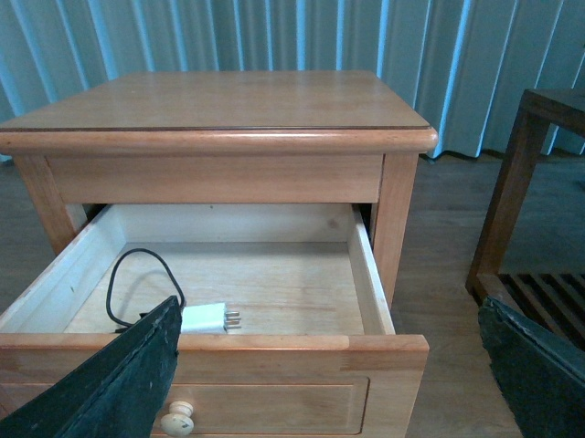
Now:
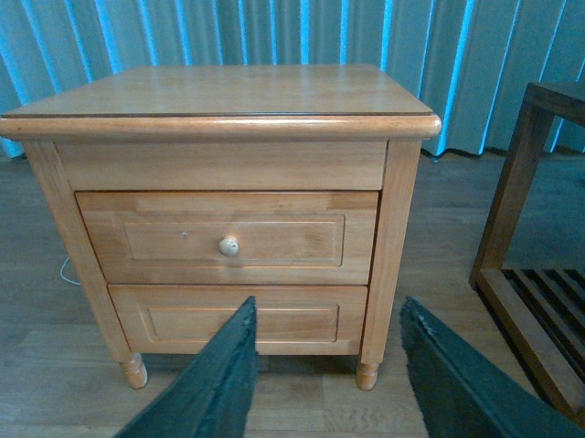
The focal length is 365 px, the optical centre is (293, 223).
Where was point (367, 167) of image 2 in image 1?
[364, 180]
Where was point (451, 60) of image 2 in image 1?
[447, 62]
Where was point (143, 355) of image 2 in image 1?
hidden
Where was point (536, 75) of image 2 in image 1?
[533, 76]
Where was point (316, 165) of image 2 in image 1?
[312, 178]
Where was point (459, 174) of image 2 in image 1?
[456, 176]
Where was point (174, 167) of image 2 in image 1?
[167, 180]
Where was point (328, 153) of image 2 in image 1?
[324, 167]
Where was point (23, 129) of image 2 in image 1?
[13, 143]
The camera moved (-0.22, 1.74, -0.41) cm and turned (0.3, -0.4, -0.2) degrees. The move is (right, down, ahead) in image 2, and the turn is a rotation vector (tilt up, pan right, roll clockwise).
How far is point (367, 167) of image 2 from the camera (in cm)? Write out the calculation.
Match in image 1: (364, 180)
Lens distortion: small
With the camera's turn undone = (364, 180) rotated by (-0.3, 0.4, 0.2) degrees = (367, 182)
Disparity in y = 182 - 167 = 15 px
Pixels from centre = 182 - 223 = -41 px
Depth = (focal length * move down - pixels from centre * move ahead) / disparity = (365 * 1.74 - (-41) * (-0.41)) / 15 = (635.1 - 16.81) / 15 = 618.29 / 15 = 41.2 cm
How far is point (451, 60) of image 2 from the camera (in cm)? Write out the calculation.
Match in image 1: (447, 62)
Lens distortion: small
With the camera's turn undone = (447, 62) rotated by (-0.3, 0.4, 0.2) degrees = (450, 64)
Disparity in y = 64 - 60 = 4 px, too small to triangulate
Estimated depth ~ 141.5 cm
